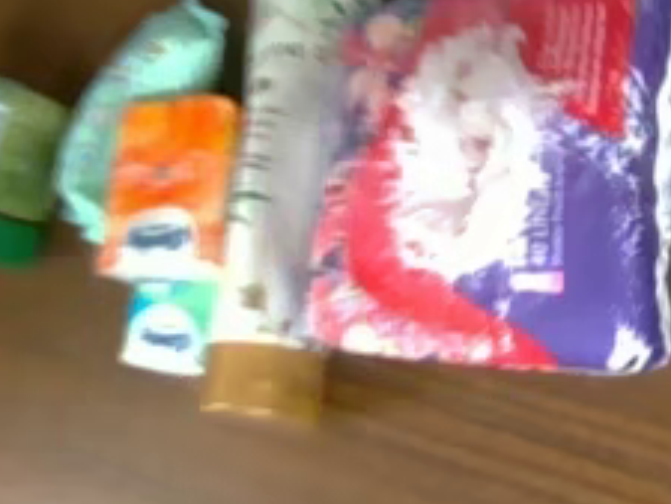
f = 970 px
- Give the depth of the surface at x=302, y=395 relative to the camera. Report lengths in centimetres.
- Roughly 37.1 centimetres
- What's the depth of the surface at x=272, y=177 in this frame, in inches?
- Roughly 14.8 inches
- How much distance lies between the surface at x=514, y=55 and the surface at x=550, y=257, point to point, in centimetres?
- Roughly 6.9 centimetres
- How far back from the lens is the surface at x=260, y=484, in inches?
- Roughly 16.2 inches
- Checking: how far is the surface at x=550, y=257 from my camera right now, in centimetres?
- Roughly 30.5 centimetres
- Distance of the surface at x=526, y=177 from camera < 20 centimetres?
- No
